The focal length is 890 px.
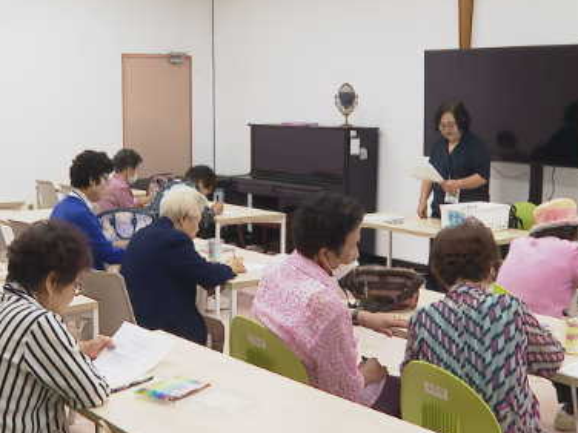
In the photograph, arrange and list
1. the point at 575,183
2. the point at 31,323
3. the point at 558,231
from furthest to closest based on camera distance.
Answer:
the point at 575,183, the point at 558,231, the point at 31,323

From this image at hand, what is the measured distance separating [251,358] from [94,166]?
2.40m

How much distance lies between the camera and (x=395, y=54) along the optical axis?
782cm

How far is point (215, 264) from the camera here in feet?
12.9

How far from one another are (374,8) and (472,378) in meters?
5.94

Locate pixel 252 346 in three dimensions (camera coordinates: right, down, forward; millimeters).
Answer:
(-121, 434, 2973)

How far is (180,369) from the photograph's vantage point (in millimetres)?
2666

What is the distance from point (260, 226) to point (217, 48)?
7.39 ft

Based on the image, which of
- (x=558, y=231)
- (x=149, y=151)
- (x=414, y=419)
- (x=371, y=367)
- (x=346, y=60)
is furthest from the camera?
(x=149, y=151)

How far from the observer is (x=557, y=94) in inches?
246

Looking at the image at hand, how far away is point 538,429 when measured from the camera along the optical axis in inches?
101

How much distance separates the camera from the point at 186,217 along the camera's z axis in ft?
12.6

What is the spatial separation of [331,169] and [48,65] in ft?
10.4

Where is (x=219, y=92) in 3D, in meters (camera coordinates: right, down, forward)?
(-0.80, -1.41, 10.19)

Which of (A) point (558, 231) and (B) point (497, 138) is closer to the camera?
(A) point (558, 231)

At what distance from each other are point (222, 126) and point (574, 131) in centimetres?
486

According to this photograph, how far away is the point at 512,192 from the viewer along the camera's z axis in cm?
703

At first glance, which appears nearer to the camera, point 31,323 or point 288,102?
point 31,323

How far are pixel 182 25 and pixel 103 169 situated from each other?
16.9ft

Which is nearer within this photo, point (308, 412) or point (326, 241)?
point (308, 412)

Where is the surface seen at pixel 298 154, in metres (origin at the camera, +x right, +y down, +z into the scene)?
(0.09, -0.59, 8.56)

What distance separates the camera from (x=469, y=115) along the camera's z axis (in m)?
6.77

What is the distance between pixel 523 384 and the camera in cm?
253
